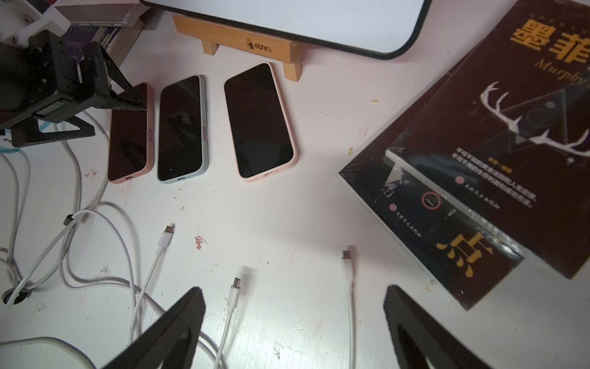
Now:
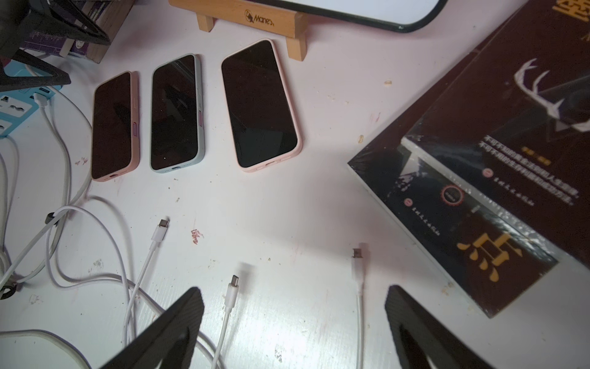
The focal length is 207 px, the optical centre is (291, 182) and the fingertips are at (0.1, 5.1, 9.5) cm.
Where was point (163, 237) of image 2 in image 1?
[169, 242]
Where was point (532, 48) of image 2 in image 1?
[494, 72]
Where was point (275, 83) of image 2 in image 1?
[272, 101]
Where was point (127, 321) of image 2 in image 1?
[132, 325]
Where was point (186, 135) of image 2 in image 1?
[190, 148]
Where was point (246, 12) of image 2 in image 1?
[247, 40]
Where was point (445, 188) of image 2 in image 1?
[424, 194]
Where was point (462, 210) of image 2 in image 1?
[440, 214]
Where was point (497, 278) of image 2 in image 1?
[471, 274]
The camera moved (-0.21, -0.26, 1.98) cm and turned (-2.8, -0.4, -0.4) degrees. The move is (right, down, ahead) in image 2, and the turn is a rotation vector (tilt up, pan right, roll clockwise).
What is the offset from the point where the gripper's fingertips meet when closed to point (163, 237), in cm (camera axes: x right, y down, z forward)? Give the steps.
Match in image 1: (169, 242)
Lens distortion: small
Corrected for the turn = (169, 242) rotated by (2.8, 0.4, 0.4) degrees = (172, 230)
Shift in x = 172 - 163 = 9 px, too small to triangulate
Depth ≈ 23.9 cm
Right of the camera ≈ -14.7 cm
Down from the camera ≈ 5.9 cm
Offset = (right, down, depth) - fingertips = (-14.7, 5.9, 23.9) - (0.1, 5.1, 9.5) = (-14.8, 0.8, 14.4) cm
Between the fingers? no
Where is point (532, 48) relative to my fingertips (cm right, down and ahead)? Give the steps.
Match in image 1: (494, 72)
Lens distortion: small
Corrected for the turn = (494, 72) rotated by (2.8, 0.4, 0.4) degrees = (503, 59)
Shift in x = 503 - 532 = -29 px
Pixels from centre = 503 - 291 = 212 px
Depth = (focal length · move right - pixels from centre · move ahead) / shift = (207 · (-0.21) - 212 · 1.98) / (-29) = (-43.47 - 419.76) / (-29) = -463.23 / (-29) = 16.0 cm
Right of the camera ≈ 18.7 cm
Down from the camera ≈ -9.6 cm
Offset = (right, down, depth) - fingertips = (18.7, -9.6, 16.0) - (0.1, 5.1, 9.5) = (18.6, -14.7, 6.5) cm
Between the fingers? no
